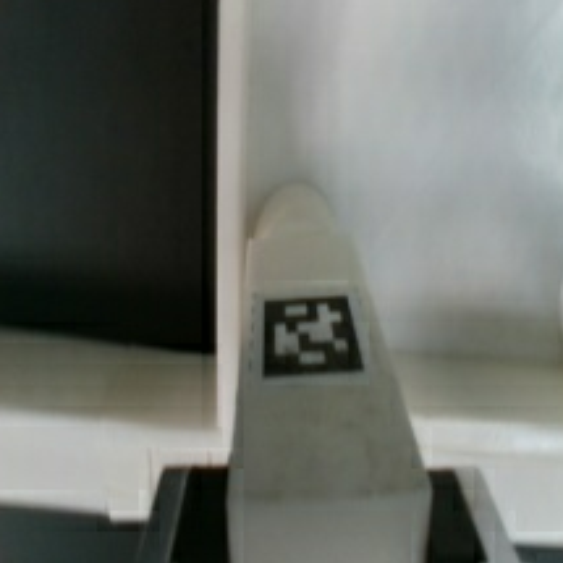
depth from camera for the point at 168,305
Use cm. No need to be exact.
16 cm

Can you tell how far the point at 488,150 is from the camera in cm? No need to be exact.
14 cm

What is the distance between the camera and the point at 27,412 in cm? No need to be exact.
13 cm

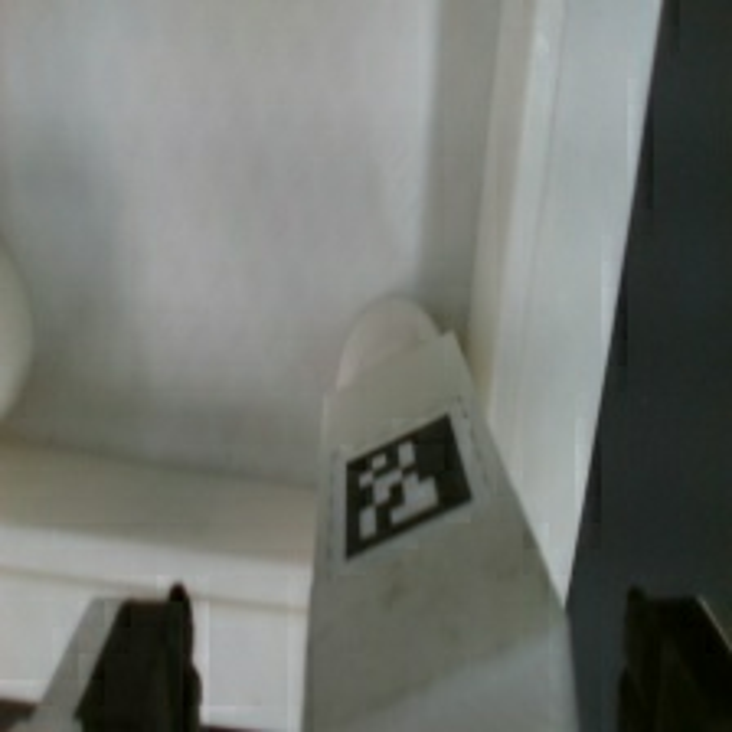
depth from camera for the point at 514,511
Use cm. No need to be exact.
8 cm

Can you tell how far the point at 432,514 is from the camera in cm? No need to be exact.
8 cm

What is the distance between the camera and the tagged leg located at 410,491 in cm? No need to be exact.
9 cm

